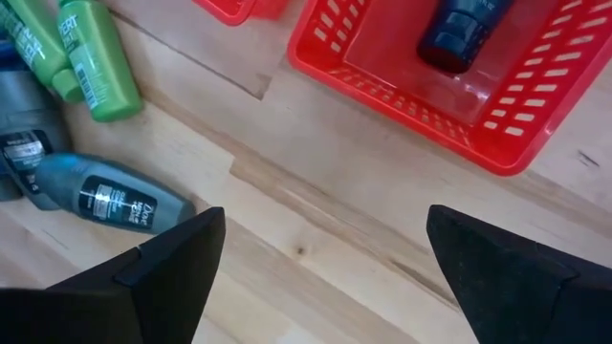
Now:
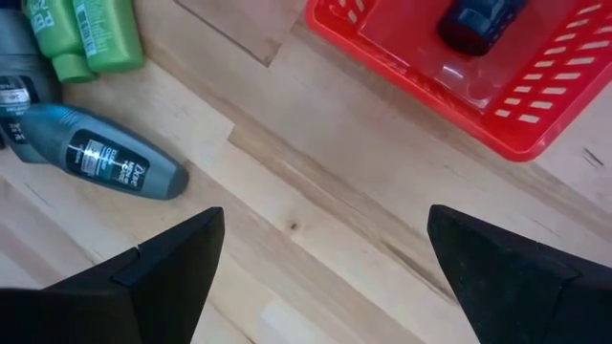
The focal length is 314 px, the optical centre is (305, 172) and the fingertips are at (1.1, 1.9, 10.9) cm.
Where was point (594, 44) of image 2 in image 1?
[568, 55]
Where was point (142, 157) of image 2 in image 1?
[150, 197]
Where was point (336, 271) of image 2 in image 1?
[347, 292]
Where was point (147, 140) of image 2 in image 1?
[153, 180]
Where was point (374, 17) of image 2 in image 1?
[357, 45]
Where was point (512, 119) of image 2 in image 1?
[498, 132]
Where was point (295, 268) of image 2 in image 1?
[307, 293]
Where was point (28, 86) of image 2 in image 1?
[40, 139]
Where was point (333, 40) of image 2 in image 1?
[316, 76]
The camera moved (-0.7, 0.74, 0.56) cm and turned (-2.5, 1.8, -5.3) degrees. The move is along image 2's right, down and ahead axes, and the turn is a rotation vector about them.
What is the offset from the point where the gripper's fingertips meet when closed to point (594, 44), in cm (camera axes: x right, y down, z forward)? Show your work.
Same point in image 1: (568, 55)
Lens distortion: small
With the camera's turn undone = (568, 55) rotated by (2.5, -1.8, 5.3) degrees = (566, 67)
Parallax in x = 566 − 594 = -28 px
Pixels from centre = 566 − 305 = 261 px
Depth = (focal length × move right − pixels from centre × move ahead) / parallax = (314 × (-0.7) − 261 × 0.56) / (-28) = (-219.8 − 146.16) / (-28) = -365.96 / (-28) = 13.1 cm
Right of the camera ≈ 12.2 cm
Down from the camera ≈ -5.4 cm
From the fingertips = (right, down, depth) − fingertips = (12.2, -5.4, 13.1) − (1.1, 1.9, 10.9) = (11.1, -7.3, 2.2) cm
If I closed now, would that point be between the fingertips? no
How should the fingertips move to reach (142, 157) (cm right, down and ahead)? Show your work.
Same point in image 1: (150, 197)
Lens distortion: small
With the camera's turn undone = (150, 197) rotated by (2.5, -1.8, 5.3) degrees = (137, 168)
Parallax in y = 168 − 157 = 11 px
Pixels from centre = 168 − 172 = -4 px
Depth = (focal length × move down − pixels from centre × move ahead) / parallax = (314 × 0.74 − (-4) × 0.56) / 11 = (232.36 − (-2.24)) / 11 = 234.6 / 11 = 21.3 cm
Right of the camera = (x − centre x) × depth / focal length = (142 − 305) × 21.3 / 314 = -11.1 cm
Down from the camera = (y − centre y) × depth / focal length = (157 − 172) × 21.3 / 314 = -1.0 cm
From the fingertips = (right, down, depth) − fingertips = (-11.1, -1.0, 21.3) − (1.1, 1.9, 10.9) = (-12.2, -2.9, 10.4) cm
If I closed now, would that point be between the fingertips? no
